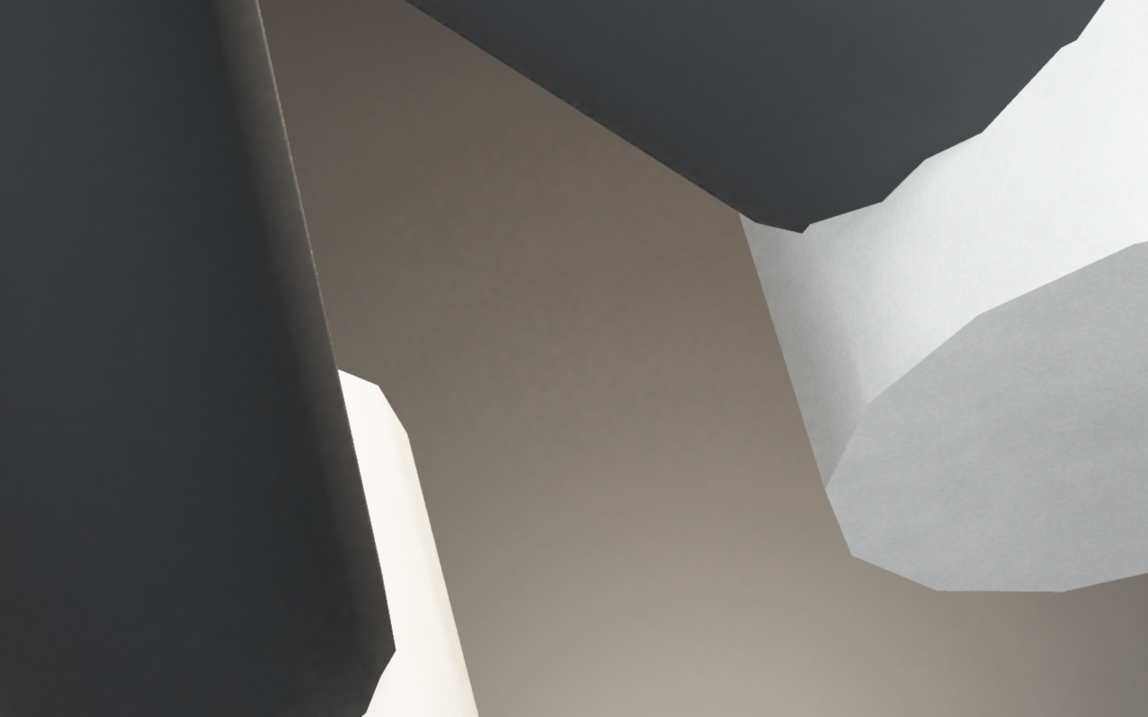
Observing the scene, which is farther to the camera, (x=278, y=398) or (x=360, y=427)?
(x=360, y=427)

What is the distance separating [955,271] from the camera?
57.2cm

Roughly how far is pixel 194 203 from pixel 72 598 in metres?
0.12

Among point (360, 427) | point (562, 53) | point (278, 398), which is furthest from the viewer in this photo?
point (360, 427)

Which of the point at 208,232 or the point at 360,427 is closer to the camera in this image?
the point at 208,232

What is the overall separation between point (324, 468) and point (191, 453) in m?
0.05

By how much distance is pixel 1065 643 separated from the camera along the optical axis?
103.7 centimetres

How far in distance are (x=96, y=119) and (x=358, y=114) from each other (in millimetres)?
531

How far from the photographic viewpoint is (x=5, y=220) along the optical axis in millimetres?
605

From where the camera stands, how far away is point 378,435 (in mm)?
861

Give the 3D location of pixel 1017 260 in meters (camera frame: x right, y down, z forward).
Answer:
(0.063, -0.014, 0.568)

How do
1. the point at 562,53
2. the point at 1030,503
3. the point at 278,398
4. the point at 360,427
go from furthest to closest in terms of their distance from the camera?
1. the point at 360,427
2. the point at 278,398
3. the point at 1030,503
4. the point at 562,53

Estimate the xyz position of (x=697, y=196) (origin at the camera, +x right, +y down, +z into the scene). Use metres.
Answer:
(0.034, -0.045, 1.107)

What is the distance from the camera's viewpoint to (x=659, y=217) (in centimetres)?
110.4

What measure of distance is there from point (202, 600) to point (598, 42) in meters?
0.20

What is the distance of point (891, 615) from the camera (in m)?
1.04

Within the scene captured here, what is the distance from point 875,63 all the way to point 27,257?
5.43 inches

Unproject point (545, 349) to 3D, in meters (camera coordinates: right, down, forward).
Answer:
(-0.008, -0.002, 1.082)

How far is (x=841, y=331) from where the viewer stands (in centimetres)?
58.9

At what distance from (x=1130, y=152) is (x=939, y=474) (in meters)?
0.07

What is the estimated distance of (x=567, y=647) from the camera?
3.401 feet

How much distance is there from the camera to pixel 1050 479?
61.7 cm

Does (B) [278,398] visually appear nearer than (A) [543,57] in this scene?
No
